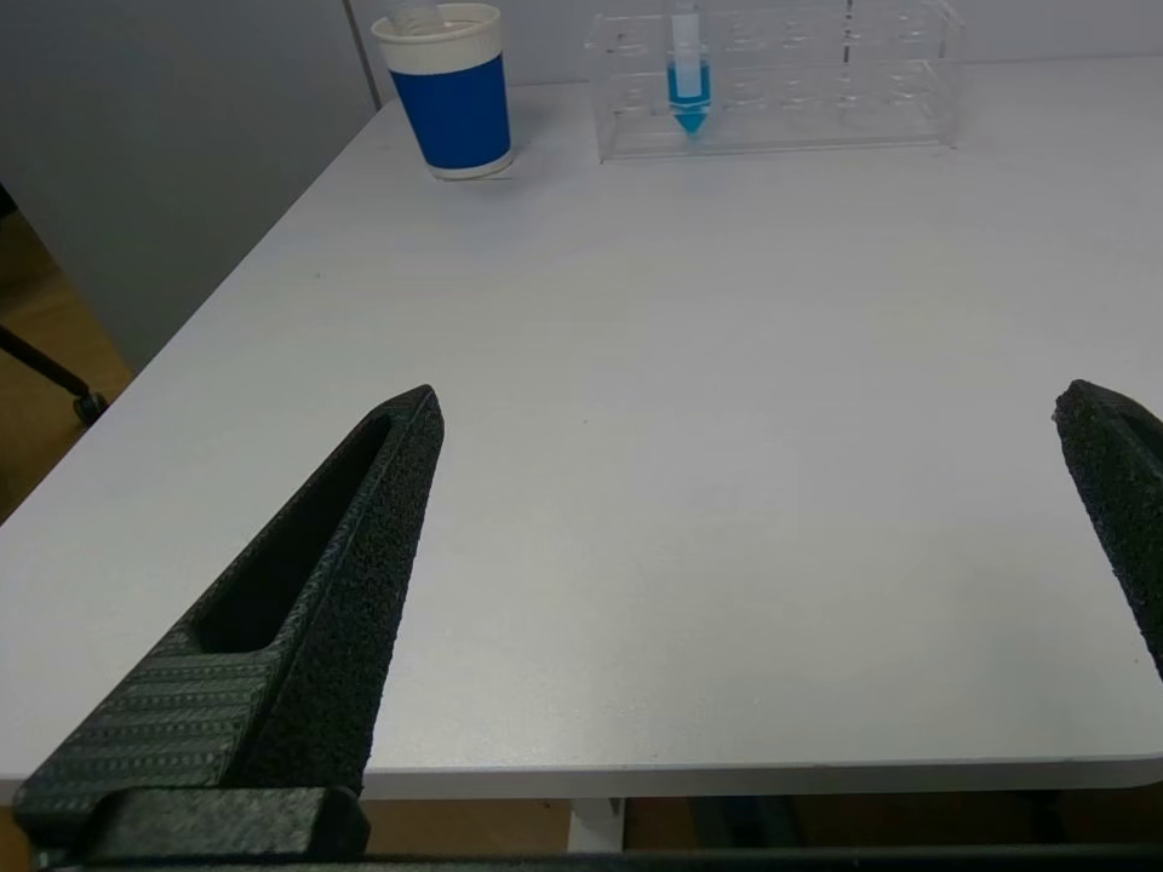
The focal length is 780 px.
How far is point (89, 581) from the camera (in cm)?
27.6
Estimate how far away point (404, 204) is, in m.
0.50
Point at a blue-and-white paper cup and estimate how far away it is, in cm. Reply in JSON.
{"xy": [443, 64], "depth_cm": 46.4}
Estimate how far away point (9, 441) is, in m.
1.59
